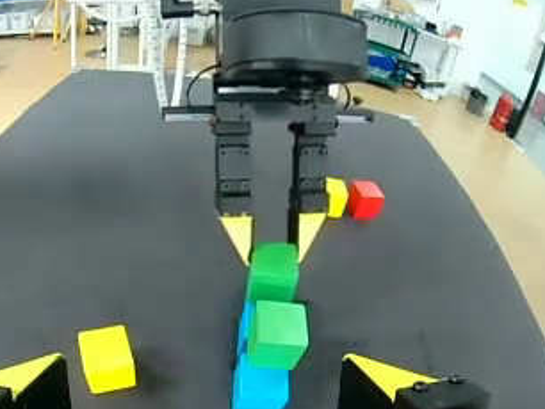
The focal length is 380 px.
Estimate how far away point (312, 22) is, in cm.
14.4
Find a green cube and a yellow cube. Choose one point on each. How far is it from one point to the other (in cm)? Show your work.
Green cube: at (280, 335), depth ≈ 20.2 cm
Yellow cube: at (105, 349), depth ≈ 21.0 cm
Difference across the image ≈ 10.2 cm
Depth difference = 21.0 − 20.2 = 0.8 cm
Straight-line distance = √(difference across the image² + depth difference²) = √(10.2² + 0.8²) = 10.2 cm
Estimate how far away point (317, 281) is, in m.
0.318
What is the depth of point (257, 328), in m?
0.203
